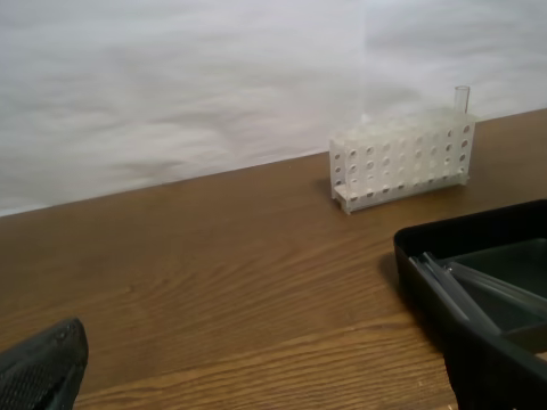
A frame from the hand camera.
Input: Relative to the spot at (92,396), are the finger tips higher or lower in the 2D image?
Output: Higher
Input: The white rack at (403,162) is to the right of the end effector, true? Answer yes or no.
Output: Yes
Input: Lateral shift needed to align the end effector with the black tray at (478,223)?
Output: Right: 0.196 m
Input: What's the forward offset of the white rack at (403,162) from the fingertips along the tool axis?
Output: 0.383 m
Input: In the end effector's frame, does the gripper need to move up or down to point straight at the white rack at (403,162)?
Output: Down
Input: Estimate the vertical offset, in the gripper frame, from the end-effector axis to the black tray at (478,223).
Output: Down: 0.104 m
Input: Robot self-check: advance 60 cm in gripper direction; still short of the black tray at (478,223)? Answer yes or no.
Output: No
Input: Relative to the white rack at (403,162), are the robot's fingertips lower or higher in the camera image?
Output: Lower
